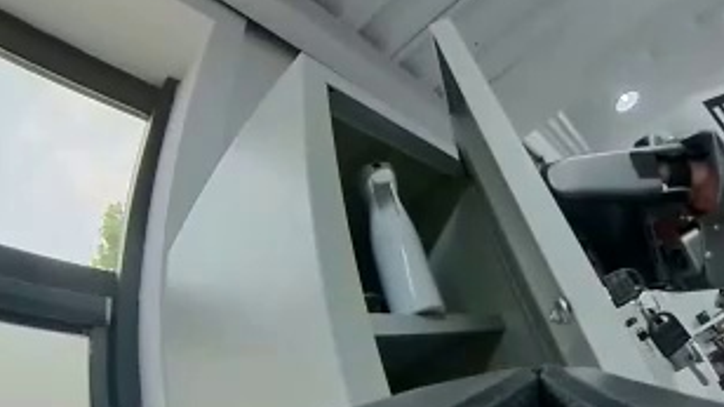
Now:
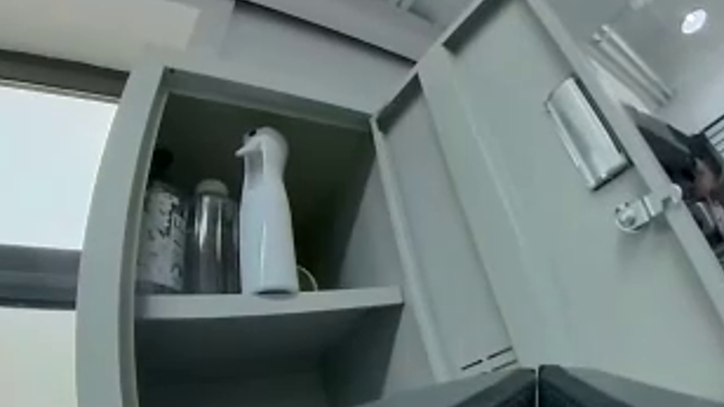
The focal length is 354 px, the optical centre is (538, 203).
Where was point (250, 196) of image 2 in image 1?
[383, 224]
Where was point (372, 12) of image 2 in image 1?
[368, 59]
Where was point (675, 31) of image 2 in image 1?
[609, 109]
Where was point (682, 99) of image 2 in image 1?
hidden
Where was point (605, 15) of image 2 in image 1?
[573, 94]
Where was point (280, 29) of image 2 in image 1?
[284, 60]
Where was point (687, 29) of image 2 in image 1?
[621, 107]
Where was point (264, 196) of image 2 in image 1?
[398, 225]
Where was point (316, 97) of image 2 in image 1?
[433, 144]
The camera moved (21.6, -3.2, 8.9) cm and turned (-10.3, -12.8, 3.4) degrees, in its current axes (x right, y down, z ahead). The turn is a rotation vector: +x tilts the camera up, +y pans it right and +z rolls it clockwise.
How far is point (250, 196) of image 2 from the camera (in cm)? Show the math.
Same point in image 1: (383, 224)
Lens distortion: too large to triangulate
Estimated depth ≈ 31.1 cm
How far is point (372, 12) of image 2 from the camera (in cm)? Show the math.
Same point in image 1: (368, 59)
Lens distortion: too large to triangulate
Estimated depth ≈ 117.6 cm
